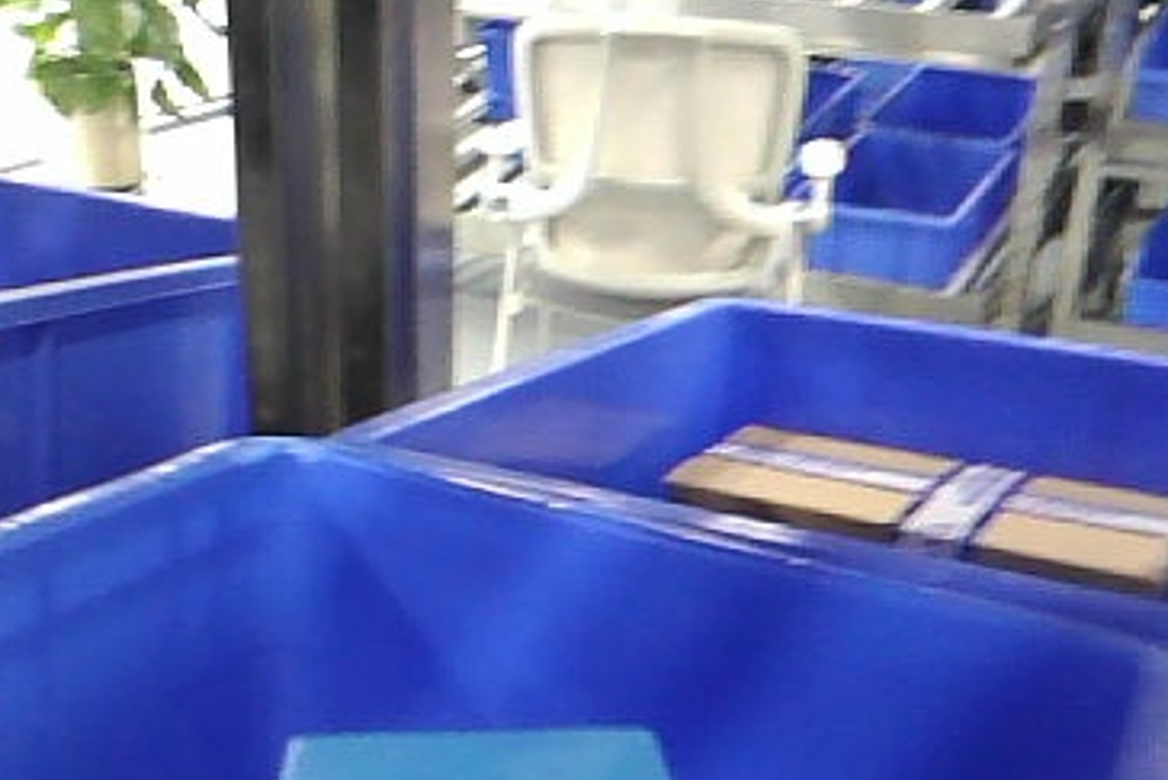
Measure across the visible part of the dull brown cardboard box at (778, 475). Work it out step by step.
Actual size ≈ 12.7 cm
Opposite edges: (688, 461), (919, 498)
Size in the image = √((919 − 688)² + (498 − 461)²) = 234 px
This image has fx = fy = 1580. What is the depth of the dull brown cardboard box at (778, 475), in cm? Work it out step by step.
Depth = focal length × actual size / size in the image = 1580 × 12.7 / 234 = 85.8 cm
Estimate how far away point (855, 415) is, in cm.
92.4
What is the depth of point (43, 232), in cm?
109.5
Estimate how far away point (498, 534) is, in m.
0.542
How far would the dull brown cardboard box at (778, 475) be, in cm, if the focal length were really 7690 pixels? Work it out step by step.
Depth = focal length × actual size / size in the image = 7690 × 12.7 / 234 = 417.4 cm
